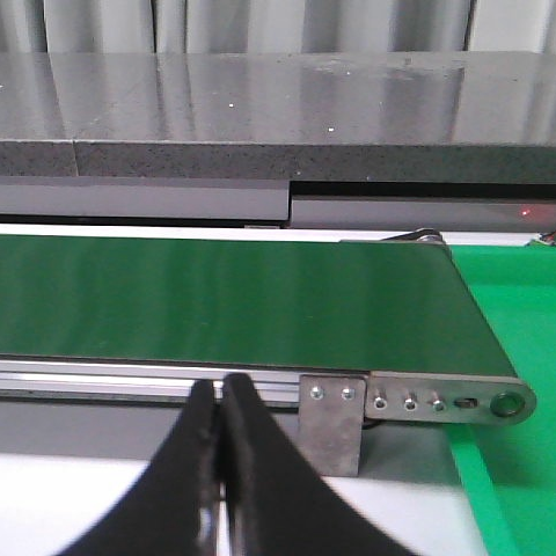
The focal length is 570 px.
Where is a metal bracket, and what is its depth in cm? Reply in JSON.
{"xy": [331, 400], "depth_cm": 29.6}
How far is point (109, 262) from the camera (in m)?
0.399
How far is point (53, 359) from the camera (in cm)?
30.5
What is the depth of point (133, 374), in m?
0.304
